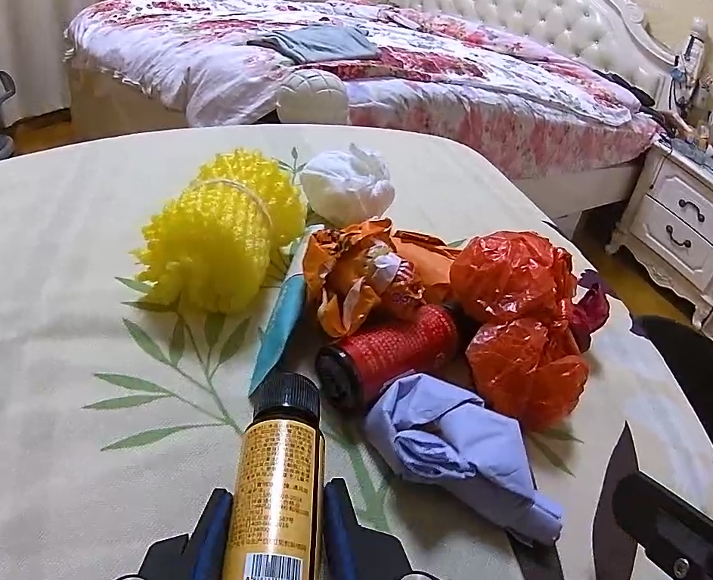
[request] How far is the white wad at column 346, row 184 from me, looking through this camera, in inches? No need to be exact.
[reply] 9 in
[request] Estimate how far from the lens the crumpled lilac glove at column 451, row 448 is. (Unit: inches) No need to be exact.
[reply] 5 in
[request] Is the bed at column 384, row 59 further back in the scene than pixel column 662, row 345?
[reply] Yes
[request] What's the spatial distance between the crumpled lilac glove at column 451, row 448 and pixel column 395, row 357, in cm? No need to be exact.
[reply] 4 cm
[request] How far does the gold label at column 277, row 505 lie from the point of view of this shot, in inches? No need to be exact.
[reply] 4 in
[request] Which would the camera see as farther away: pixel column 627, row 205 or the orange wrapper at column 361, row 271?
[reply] Pixel column 627, row 205
